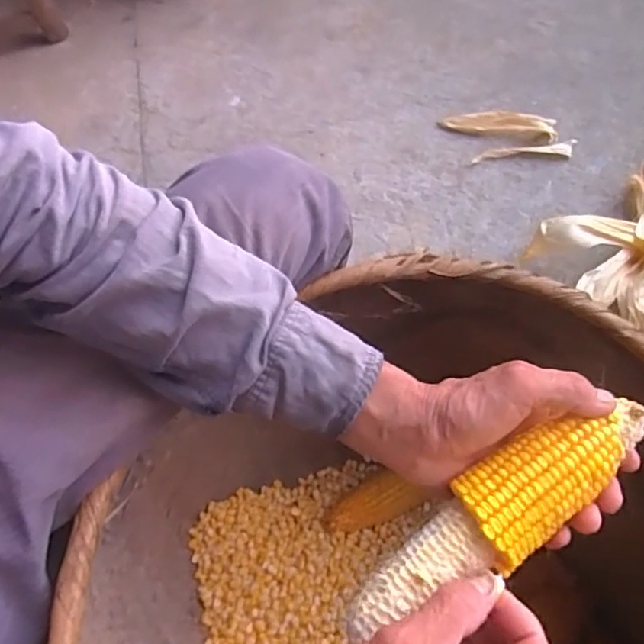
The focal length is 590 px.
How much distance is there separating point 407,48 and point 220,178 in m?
0.923

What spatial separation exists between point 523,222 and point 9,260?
82.4 cm

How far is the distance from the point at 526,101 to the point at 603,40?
264mm

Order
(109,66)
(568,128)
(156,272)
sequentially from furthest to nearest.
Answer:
(109,66) > (568,128) > (156,272)

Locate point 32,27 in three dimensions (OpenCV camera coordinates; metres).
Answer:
(-0.594, -0.605, 1.208)

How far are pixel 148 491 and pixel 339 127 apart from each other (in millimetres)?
743

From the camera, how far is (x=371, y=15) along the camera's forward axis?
4.065 ft

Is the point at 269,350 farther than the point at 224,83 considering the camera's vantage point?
No

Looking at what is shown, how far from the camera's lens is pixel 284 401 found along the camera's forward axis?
0.342 meters

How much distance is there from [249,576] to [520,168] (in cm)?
78.0

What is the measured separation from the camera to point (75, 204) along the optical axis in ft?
1.021

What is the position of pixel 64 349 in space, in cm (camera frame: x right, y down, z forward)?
(-15.9, 1.6, 37.9)

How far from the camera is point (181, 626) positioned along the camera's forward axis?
63.6 cm

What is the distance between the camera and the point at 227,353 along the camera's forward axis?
33.9 centimetres

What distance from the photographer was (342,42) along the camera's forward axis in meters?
1.178

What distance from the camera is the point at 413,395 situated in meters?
0.341

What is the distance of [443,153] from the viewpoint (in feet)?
3.364

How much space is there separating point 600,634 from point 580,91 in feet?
3.185

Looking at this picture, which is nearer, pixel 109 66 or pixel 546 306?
pixel 546 306

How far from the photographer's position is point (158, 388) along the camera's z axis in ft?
1.186

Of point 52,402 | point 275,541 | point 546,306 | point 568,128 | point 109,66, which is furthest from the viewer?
point 109,66

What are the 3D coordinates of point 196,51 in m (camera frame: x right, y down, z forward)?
(-0.259, -0.559, 1.195)

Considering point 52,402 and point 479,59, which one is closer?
point 52,402
